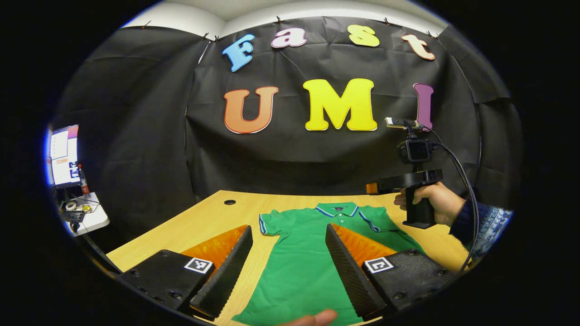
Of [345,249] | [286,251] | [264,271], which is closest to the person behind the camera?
[345,249]

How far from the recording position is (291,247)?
0.308m

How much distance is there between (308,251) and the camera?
0.955 ft

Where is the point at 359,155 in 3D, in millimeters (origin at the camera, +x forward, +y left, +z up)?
(577, -300, 48)

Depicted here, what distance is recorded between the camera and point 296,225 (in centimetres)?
40.3

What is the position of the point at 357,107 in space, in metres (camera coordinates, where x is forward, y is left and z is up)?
(0.537, -0.294, 0.283)

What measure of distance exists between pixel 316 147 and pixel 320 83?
1.140 ft

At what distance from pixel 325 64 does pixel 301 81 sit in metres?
0.160

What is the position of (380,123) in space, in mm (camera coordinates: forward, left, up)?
(521, -396, 208)

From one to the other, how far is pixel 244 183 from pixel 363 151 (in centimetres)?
59.0

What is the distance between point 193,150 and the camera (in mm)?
676

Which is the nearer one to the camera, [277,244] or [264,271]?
[264,271]

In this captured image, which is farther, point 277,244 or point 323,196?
point 323,196

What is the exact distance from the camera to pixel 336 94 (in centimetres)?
54.9

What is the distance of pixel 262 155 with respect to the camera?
64.7 cm

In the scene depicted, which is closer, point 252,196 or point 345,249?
point 345,249

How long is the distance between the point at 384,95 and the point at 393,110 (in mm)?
90

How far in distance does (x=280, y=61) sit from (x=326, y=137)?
522 mm

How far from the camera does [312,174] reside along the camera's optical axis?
0.640 metres

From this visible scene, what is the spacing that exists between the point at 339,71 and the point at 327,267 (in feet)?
2.663

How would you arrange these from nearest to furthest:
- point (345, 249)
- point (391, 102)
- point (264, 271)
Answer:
point (345, 249) < point (264, 271) < point (391, 102)

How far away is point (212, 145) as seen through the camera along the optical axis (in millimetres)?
681

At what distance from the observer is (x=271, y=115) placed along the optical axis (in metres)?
0.621
